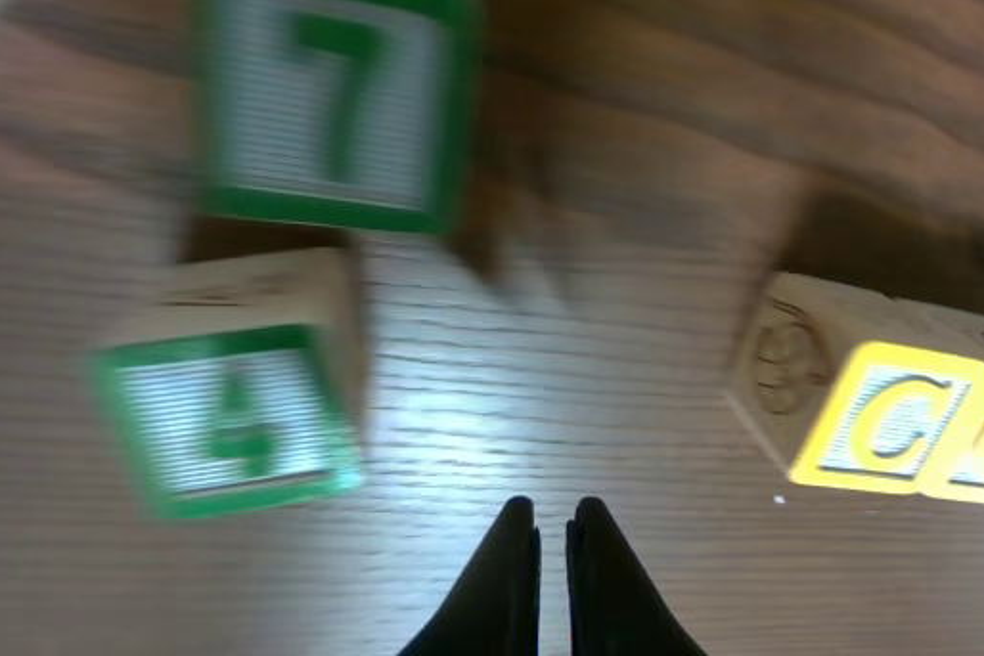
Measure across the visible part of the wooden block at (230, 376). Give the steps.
True span ≈ 4.1 cm
Opposite edges: (215, 260), (247, 509)
Apparent span = √((247 − 215)² + (509 − 260)²) = 251 px
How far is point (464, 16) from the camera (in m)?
0.071
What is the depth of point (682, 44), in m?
0.105
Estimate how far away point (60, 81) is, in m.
0.092
